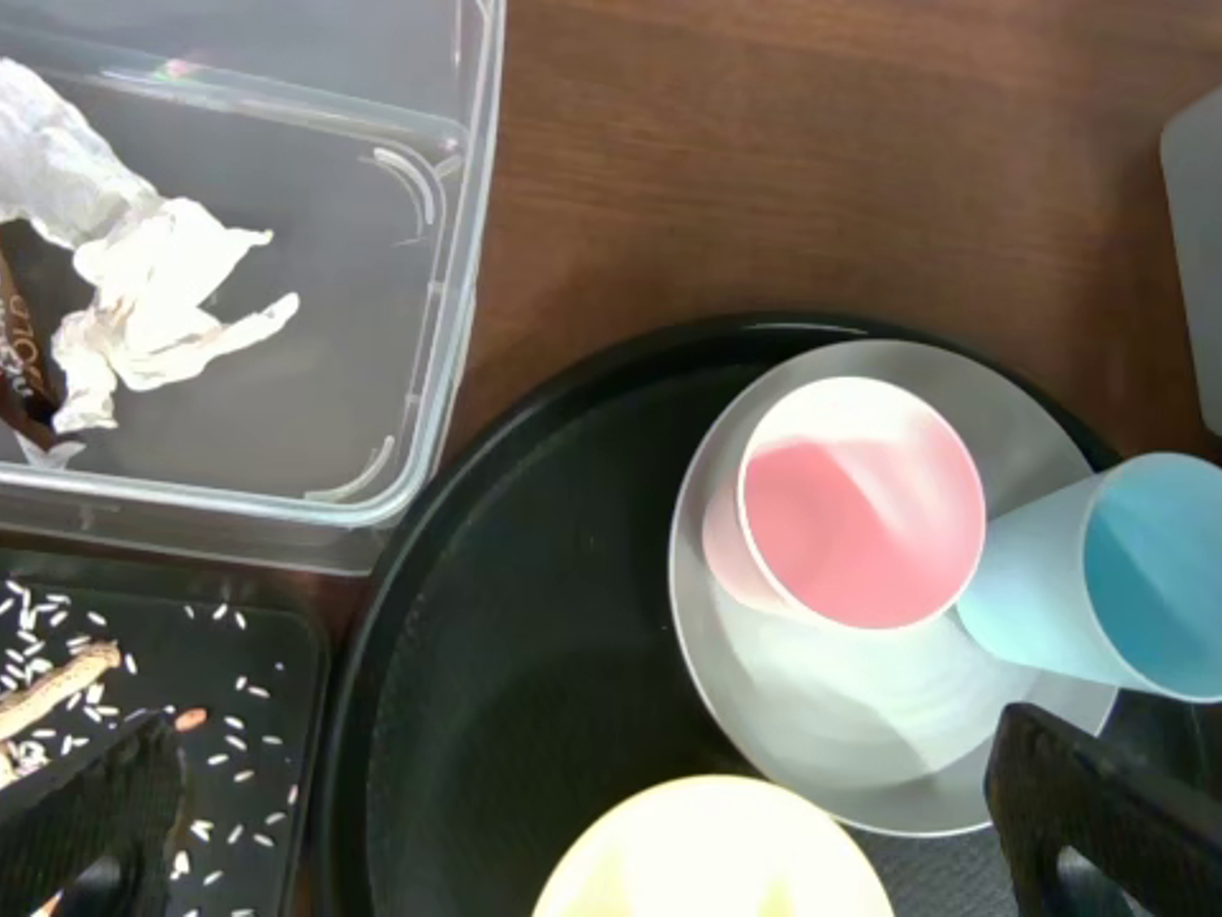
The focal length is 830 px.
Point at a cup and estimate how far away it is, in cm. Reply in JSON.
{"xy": [1134, 584], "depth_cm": 27.3}
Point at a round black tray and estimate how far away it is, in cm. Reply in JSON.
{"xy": [518, 704], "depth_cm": 30.2}
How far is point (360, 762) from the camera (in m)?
0.285
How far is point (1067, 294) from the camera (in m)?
0.382
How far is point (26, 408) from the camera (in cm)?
26.9
